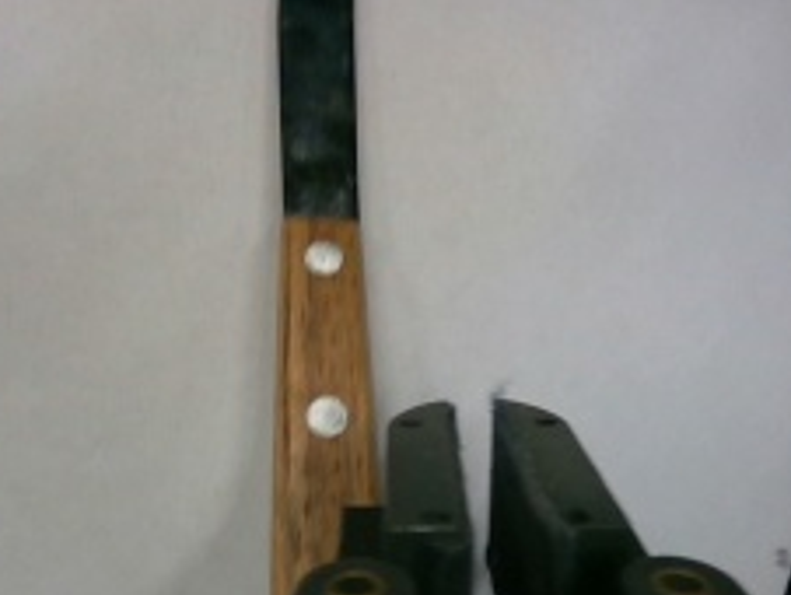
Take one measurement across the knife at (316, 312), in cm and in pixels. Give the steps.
True span ≈ 1.2 cm
Edges: (281, 312), (365, 313)
Span in the image = √((365 − 281)² + (313 − 312)²) = 84 px
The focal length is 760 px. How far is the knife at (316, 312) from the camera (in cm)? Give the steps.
Depth = focal length × true span ÷ span in the image = 760 × 1.2 ÷ 84 = 10.9 cm
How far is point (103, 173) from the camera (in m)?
0.130
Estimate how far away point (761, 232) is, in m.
0.151
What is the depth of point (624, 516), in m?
0.076
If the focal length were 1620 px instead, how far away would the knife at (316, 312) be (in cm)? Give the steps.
Depth = focal length × true span ÷ span in the image = 1620 × 1.2 ÷ 84 = 23.1 cm
